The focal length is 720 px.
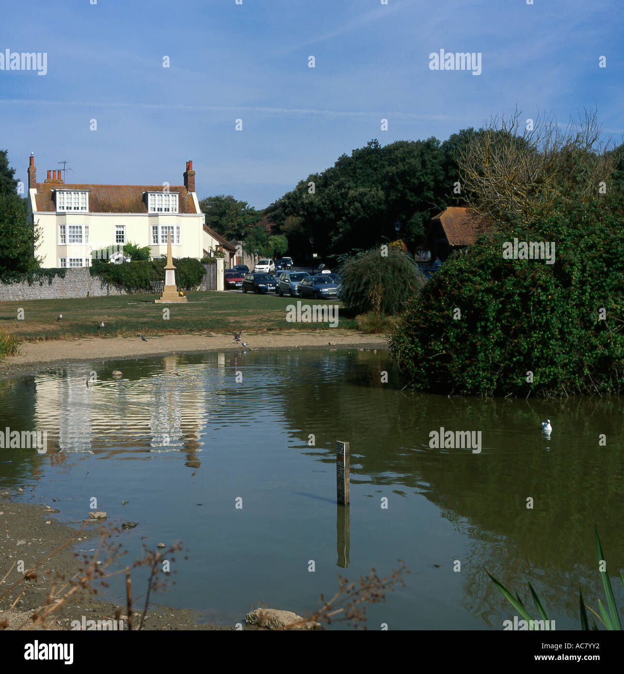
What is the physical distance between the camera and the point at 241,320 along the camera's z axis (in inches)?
1224

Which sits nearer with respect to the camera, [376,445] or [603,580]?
[603,580]

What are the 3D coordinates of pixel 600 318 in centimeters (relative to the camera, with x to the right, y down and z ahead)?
(549, -35, 1376)

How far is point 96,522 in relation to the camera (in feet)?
23.9

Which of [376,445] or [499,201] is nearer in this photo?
[376,445]

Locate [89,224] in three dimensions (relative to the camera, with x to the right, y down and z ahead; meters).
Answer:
(-18.54, -9.41, 60.41)

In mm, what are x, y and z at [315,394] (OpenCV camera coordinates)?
(80, 1191, 15000)

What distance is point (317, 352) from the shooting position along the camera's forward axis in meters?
23.0

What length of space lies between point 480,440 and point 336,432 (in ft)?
7.41

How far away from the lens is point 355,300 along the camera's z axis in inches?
1194

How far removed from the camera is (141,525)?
7191mm

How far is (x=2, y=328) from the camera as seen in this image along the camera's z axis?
21781mm

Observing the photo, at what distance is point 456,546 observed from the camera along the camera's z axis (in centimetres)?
667

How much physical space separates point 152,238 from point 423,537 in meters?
57.8

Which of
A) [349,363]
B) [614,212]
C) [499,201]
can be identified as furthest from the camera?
[499,201]

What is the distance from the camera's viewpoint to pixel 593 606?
5.43 m

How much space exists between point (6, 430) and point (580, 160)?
968 inches

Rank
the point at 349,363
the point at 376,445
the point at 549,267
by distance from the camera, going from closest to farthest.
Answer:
the point at 376,445, the point at 549,267, the point at 349,363

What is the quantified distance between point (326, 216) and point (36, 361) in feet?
198

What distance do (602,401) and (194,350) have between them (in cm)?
1333

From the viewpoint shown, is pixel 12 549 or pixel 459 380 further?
pixel 459 380

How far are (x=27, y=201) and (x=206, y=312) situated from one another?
35286 mm

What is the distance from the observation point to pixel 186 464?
9.59 metres
